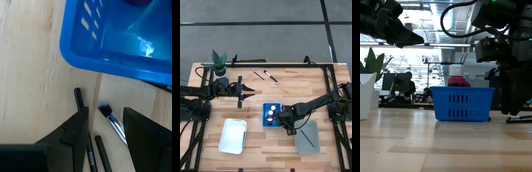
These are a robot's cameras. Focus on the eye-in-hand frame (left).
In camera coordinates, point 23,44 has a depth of 12.0 centimetres.
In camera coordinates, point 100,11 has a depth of 9.8 centimetres.
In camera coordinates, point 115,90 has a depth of 12.0 centimetres.
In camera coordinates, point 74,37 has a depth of 6.3 centimetres.
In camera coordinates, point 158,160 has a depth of 5.9 centimetres.
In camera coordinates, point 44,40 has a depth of 11.9 centimetres.
